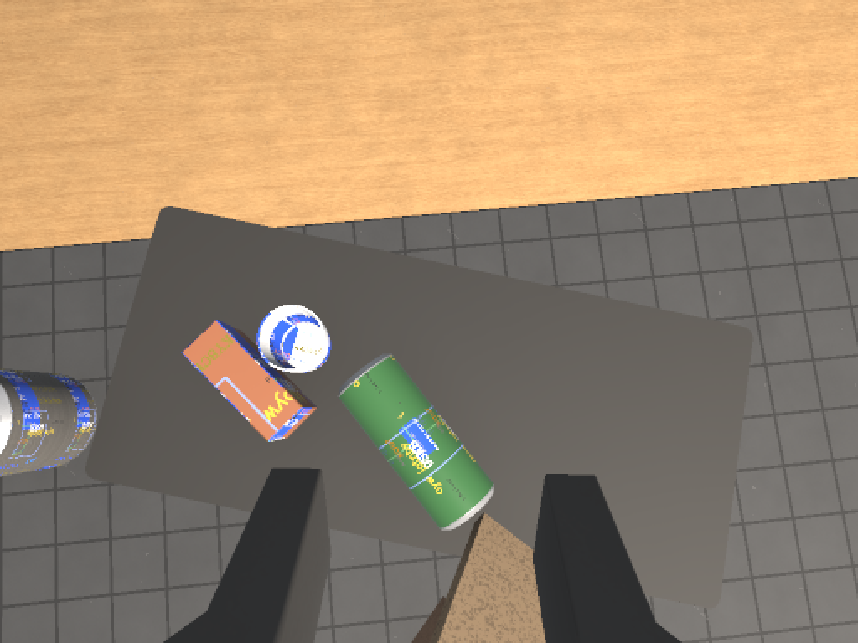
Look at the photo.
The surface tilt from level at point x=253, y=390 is 0 deg.
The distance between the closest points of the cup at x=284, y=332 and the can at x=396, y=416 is 24 mm.
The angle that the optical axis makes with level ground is 82 deg.
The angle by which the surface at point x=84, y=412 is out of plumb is 0 deg.
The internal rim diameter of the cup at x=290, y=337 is 45 mm.
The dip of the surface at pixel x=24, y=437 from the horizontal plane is 90 deg.
